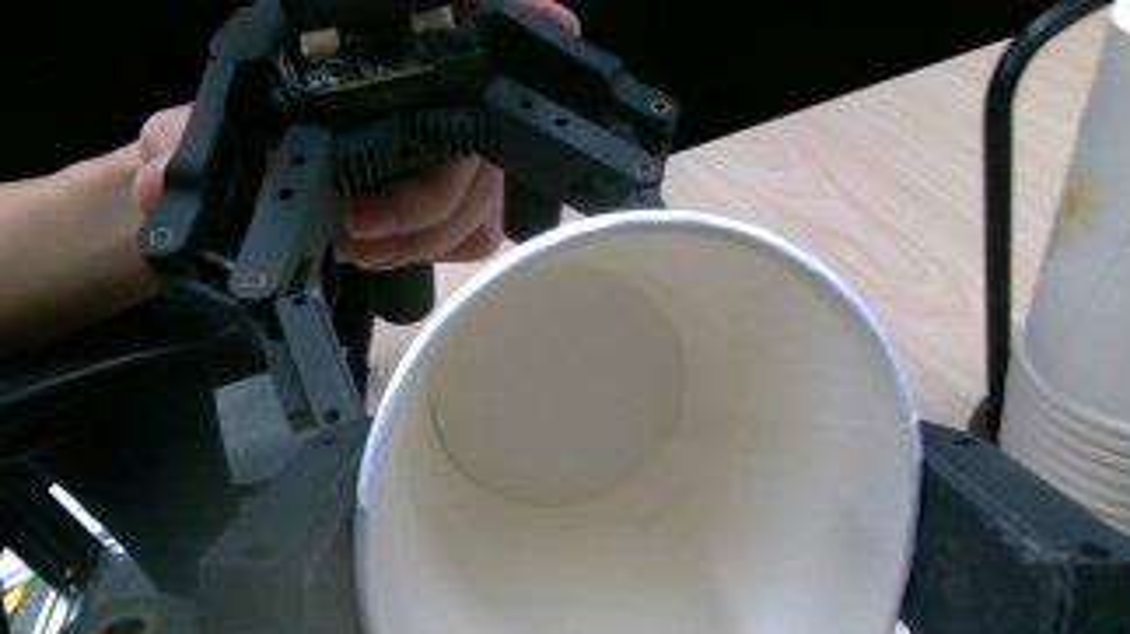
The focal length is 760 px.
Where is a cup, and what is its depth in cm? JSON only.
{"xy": [638, 492], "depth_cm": 14.6}
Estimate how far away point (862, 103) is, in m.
0.46
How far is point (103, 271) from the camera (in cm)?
34.5
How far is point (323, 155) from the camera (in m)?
0.17
